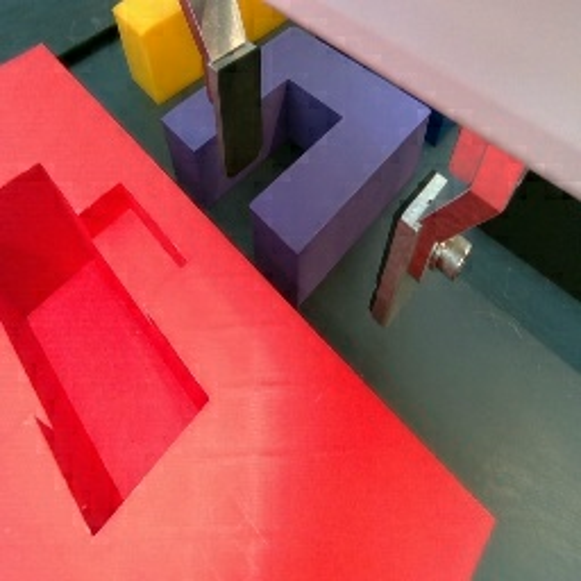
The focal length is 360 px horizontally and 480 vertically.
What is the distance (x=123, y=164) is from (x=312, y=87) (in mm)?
107

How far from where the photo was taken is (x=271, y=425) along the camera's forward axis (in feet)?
0.287

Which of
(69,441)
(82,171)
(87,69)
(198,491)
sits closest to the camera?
(198,491)

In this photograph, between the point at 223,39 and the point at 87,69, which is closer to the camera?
the point at 223,39

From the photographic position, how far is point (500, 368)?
0.491 feet

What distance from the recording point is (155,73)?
0.228 meters

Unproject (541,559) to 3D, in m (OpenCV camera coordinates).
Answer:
(0.087, 0.068, 0.119)

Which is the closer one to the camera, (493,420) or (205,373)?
(205,373)

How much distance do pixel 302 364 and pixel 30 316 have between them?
13.6cm

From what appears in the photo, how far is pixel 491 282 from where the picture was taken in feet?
0.554

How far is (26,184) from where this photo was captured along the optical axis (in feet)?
0.440

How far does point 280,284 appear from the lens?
168mm

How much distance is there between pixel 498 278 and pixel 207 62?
15.2cm

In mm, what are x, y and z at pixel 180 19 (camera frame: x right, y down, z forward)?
(-65, -130, 223)

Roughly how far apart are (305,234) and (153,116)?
14.7cm

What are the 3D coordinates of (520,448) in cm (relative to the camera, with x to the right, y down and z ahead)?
(9.1, 4.5, 13.5)

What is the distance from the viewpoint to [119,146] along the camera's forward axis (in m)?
0.136

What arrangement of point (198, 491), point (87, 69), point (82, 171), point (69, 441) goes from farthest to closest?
point (87, 69) → point (82, 171) → point (69, 441) → point (198, 491)

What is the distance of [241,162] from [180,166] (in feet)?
0.128

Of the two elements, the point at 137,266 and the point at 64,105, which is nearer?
the point at 137,266

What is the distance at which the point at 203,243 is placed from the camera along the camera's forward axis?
114mm

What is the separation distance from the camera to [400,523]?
77 millimetres

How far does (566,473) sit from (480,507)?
0.270 ft
